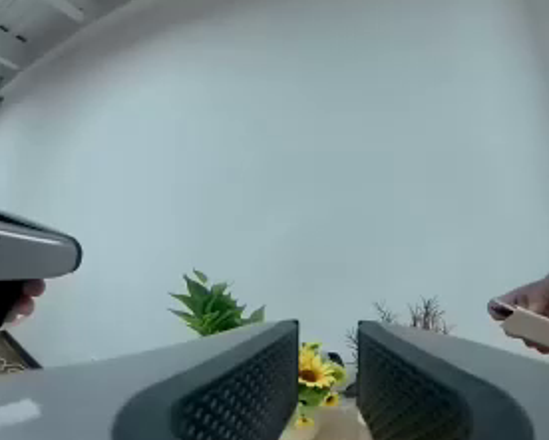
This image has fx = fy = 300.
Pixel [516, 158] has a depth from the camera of 79 centimeters.
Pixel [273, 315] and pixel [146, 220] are 77 centimeters apart.
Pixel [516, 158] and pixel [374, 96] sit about 57 centimeters from each other.
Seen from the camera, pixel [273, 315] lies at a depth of 112 centimeters.
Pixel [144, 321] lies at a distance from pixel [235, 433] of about 151 centimeters.
